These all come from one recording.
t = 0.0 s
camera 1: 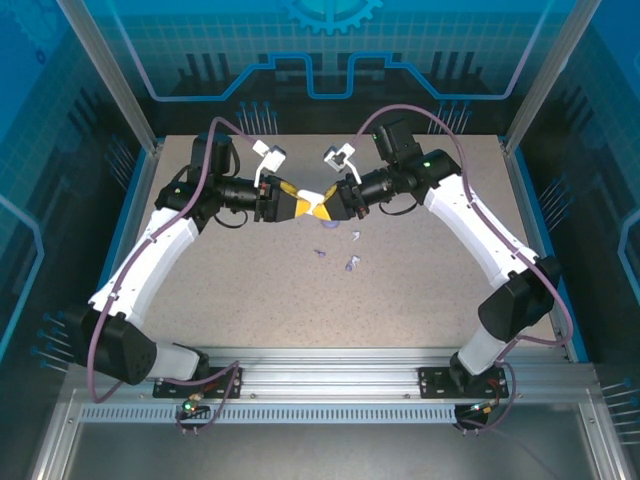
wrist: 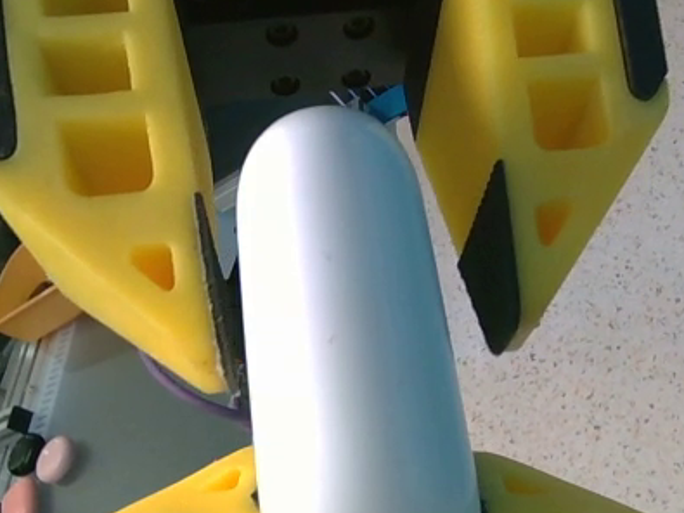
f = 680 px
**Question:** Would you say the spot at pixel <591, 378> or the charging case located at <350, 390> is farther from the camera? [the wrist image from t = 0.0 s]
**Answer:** the spot at pixel <591, 378>

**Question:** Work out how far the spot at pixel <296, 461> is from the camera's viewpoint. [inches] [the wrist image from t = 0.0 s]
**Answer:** 2.5 inches

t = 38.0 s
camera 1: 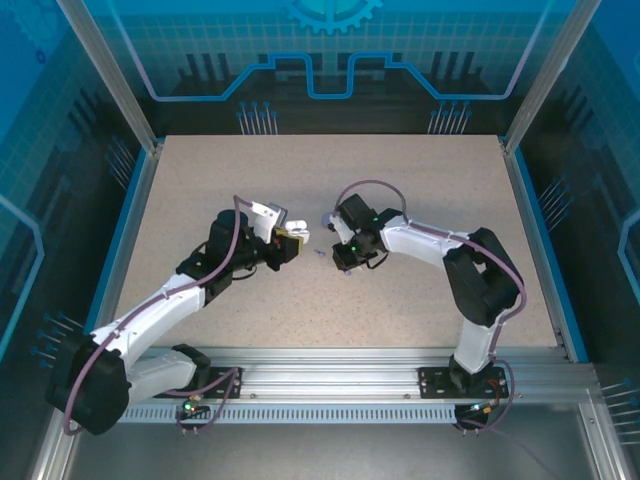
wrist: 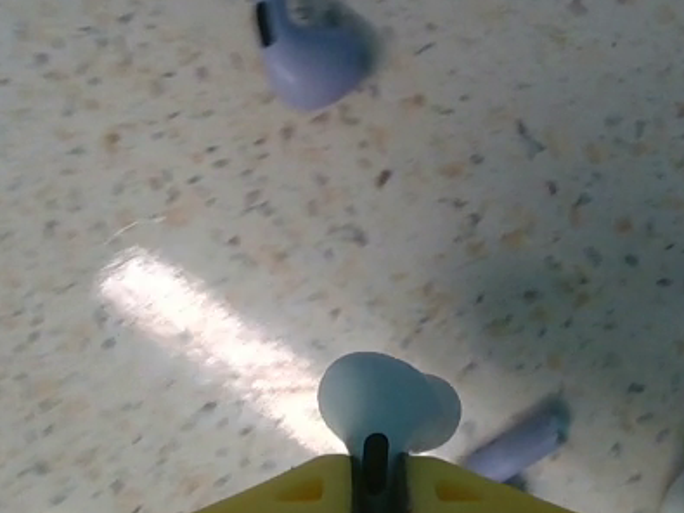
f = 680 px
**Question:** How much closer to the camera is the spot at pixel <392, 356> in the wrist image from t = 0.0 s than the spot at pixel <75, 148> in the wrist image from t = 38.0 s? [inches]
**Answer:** 3.0 inches

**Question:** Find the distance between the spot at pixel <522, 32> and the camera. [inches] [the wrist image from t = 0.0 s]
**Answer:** 3.7 inches

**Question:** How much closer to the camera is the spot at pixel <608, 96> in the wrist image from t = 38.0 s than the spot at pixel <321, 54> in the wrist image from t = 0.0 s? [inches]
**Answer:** 1.2 inches

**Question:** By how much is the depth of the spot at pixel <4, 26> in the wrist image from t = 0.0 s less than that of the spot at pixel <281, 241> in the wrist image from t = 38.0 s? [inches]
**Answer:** 1.8 inches

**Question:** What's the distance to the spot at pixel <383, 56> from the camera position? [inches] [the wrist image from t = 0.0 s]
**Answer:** 5.6 inches

